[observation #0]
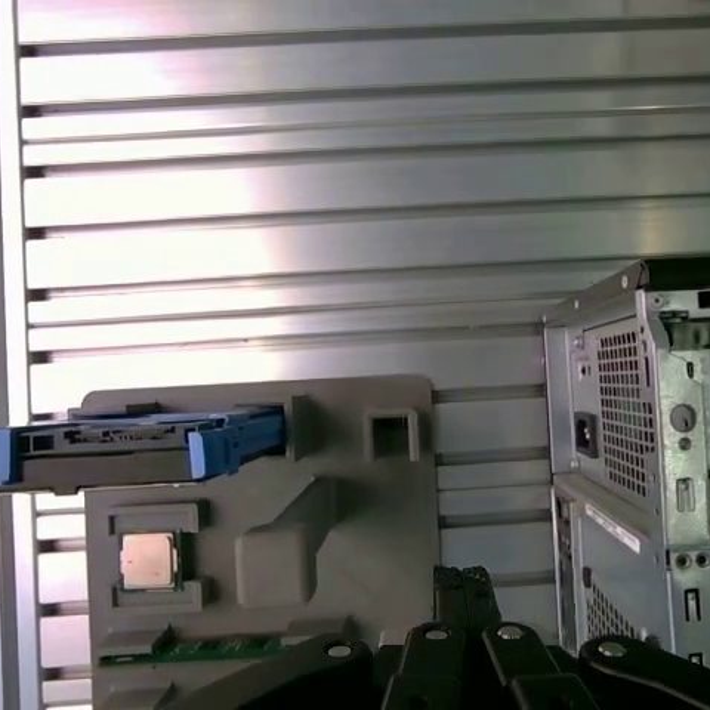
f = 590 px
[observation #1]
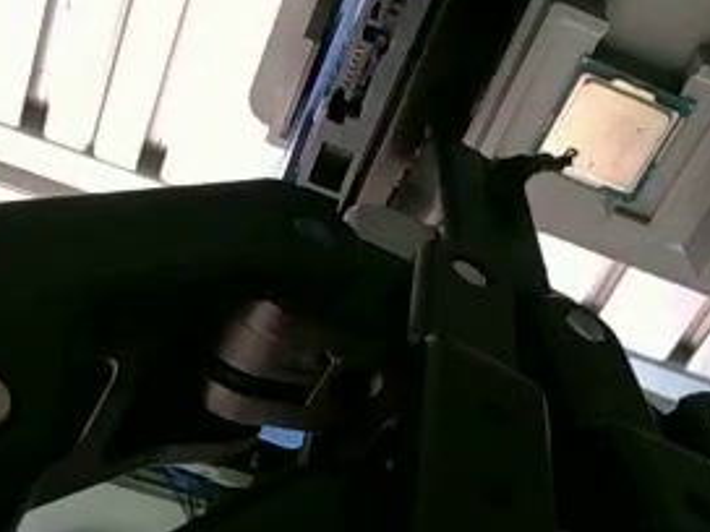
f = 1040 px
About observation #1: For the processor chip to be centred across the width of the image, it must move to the left.
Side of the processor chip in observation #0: left.
